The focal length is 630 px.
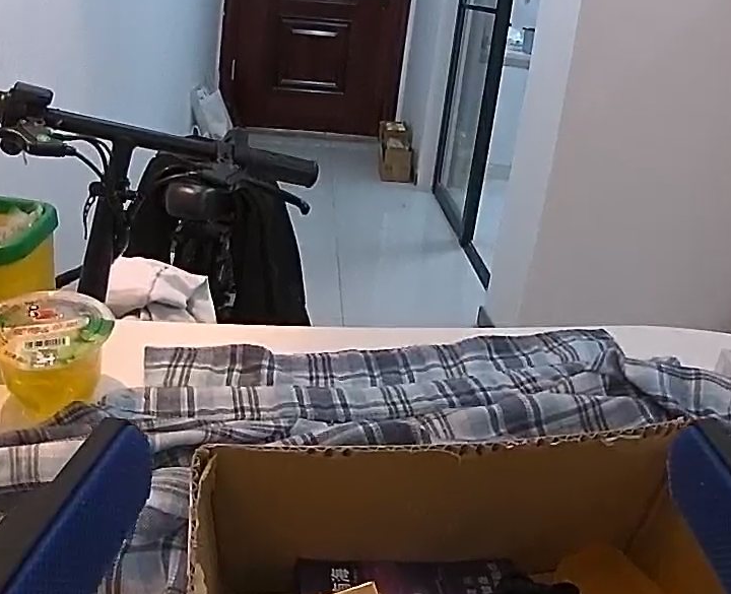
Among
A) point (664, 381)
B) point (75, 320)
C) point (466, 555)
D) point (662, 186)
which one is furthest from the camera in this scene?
point (662, 186)

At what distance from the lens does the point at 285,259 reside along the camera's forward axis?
1214 millimetres

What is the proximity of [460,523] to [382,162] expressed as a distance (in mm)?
3388

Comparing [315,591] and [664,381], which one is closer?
[315,591]

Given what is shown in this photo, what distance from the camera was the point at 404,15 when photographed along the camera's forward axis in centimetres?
375.5

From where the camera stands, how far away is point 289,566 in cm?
24.5

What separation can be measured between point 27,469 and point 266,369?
0.612 feet

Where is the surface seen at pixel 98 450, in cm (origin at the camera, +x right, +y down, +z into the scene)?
(-4.7, 2.8, 10.2)

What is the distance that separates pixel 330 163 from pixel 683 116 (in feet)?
7.944

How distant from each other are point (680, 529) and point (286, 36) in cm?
400.2

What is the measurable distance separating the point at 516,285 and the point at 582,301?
7.57 inches

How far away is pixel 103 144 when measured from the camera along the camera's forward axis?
68.2cm

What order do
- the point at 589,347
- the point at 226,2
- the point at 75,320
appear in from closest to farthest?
the point at 75,320
the point at 589,347
the point at 226,2

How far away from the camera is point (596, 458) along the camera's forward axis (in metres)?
0.242

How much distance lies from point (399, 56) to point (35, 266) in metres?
3.840

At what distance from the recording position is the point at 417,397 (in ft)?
1.375

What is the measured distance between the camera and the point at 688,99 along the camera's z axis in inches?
55.61

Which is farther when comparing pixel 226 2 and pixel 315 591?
pixel 226 2

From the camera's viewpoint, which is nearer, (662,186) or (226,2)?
(662,186)

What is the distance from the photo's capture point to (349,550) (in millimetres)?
245

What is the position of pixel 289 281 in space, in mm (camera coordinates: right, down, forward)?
(-151, -29, 1238)

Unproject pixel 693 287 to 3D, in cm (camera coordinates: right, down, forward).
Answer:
(96.8, -1.3, 166.8)

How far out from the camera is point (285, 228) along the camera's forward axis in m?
1.216
